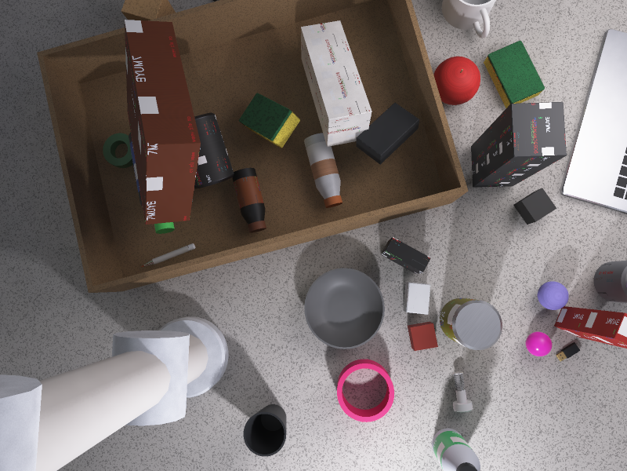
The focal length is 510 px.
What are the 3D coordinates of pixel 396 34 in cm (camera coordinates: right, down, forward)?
(14.8, -35.9, 91.9)

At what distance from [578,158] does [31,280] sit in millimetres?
981

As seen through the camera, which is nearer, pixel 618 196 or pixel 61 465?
pixel 61 465

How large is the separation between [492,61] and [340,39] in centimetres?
26.5

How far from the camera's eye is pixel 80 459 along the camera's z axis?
2.908 feet

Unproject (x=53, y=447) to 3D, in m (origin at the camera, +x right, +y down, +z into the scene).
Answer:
(-0.201, 0.163, 0.396)

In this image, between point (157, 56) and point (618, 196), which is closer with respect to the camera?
point (157, 56)

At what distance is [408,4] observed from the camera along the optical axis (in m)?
0.802

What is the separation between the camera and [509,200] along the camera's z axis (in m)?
0.884

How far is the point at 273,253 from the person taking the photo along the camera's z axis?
2.951 feet

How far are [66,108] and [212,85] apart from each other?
9.85 inches

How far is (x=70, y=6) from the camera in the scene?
964mm

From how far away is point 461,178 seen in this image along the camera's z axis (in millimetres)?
772

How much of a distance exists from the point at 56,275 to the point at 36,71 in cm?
38.5

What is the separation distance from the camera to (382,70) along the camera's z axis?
91.5 centimetres

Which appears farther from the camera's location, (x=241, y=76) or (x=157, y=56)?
(x=241, y=76)

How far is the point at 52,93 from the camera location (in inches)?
32.63

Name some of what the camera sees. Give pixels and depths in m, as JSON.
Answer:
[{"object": "box", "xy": [335, 82], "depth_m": 0.802}, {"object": "cup", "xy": [266, 431], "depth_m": 0.861}]
